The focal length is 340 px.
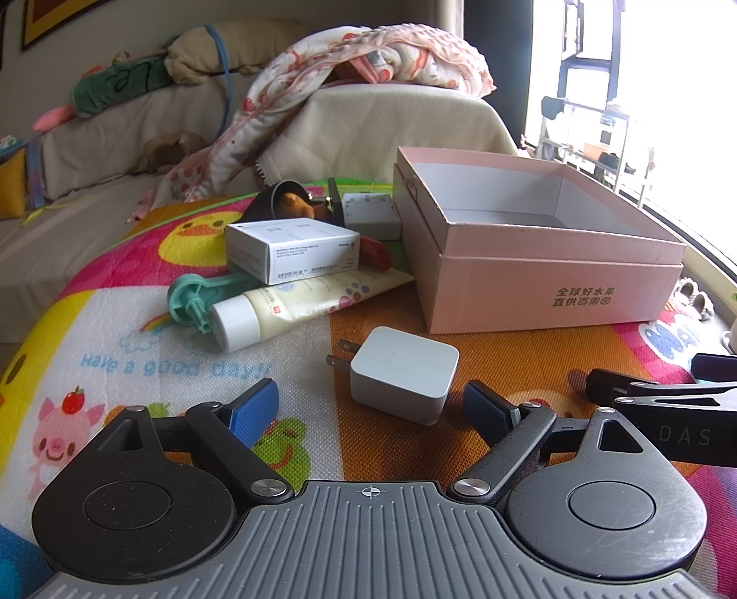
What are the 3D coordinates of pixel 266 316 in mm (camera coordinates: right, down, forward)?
(-53, 6, 171)

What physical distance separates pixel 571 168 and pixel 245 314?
348 millimetres

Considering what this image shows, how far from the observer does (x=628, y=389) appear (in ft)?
0.40

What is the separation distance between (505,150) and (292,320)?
394 mm

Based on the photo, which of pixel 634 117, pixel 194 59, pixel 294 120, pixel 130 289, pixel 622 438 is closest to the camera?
pixel 622 438

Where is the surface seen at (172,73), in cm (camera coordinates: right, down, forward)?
(-57.9, -67.5, 71.6)

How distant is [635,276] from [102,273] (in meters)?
0.41

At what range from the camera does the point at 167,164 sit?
2.450ft

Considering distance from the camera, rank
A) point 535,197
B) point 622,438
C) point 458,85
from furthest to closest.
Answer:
point 458,85 > point 535,197 > point 622,438

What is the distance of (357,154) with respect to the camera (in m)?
0.41

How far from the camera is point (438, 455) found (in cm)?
13.3

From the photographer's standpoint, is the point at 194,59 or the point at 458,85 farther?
the point at 194,59

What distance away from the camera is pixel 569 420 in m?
0.09

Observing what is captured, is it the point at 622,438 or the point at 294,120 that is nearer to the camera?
the point at 622,438

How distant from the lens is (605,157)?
5.218 feet

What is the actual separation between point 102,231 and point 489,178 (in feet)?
2.18

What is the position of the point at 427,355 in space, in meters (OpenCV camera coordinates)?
(0.026, 0.023, 0.152)

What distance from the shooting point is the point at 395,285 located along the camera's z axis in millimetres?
225

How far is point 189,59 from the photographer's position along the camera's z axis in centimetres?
70.1

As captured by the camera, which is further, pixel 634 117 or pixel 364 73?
pixel 634 117

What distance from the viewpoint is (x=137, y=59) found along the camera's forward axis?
70.8 centimetres

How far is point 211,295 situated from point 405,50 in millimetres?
416

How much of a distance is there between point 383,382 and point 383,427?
0.075ft
